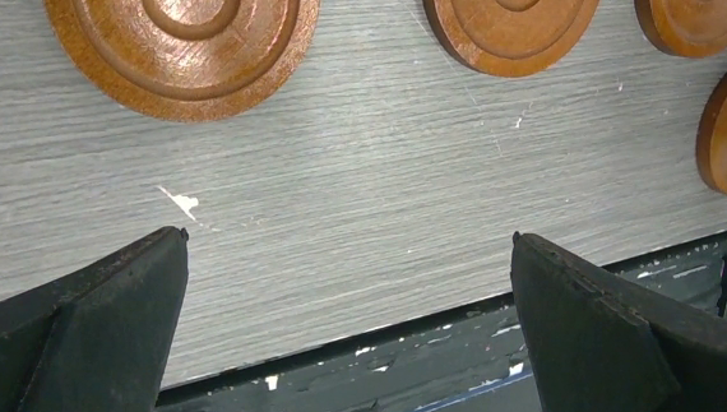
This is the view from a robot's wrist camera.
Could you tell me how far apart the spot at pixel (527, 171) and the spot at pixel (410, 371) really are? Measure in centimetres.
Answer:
About 14.5 cm
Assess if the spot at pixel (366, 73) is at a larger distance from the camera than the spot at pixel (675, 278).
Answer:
Nope
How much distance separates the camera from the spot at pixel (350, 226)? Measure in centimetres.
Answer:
About 30.0 cm
